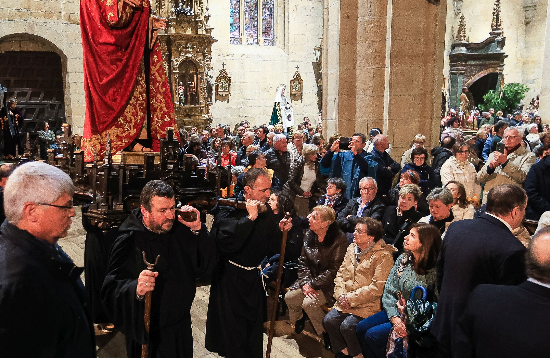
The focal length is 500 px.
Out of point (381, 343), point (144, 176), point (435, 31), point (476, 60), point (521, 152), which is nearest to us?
point (381, 343)

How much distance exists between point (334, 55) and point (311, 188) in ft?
7.80

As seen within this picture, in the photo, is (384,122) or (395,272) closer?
(395,272)

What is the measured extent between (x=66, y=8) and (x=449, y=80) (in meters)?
16.0

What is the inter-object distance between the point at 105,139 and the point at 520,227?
419 cm

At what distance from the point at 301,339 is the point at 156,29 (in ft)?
12.3

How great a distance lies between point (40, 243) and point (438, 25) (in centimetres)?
784

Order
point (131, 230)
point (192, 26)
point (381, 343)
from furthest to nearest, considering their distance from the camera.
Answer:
point (192, 26)
point (381, 343)
point (131, 230)

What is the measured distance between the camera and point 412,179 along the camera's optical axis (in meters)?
5.78

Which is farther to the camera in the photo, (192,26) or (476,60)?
(476,60)

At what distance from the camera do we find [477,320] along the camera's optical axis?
2.19m

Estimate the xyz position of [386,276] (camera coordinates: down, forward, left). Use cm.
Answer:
(83, 433, -92)

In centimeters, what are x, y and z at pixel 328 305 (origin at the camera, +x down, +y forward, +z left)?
(121, 480, -49)

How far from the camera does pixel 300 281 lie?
4978 mm

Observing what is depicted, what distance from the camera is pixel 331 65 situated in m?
8.94

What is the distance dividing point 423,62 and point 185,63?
9.57m

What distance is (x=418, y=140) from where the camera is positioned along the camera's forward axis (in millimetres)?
7601

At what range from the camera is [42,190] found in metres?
1.85

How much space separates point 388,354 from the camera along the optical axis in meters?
3.82

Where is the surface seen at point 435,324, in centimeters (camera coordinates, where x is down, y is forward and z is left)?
(101, 353, -109)

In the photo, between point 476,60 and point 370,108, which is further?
point 476,60

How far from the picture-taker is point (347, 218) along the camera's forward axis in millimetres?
5488

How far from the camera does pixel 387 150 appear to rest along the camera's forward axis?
790cm
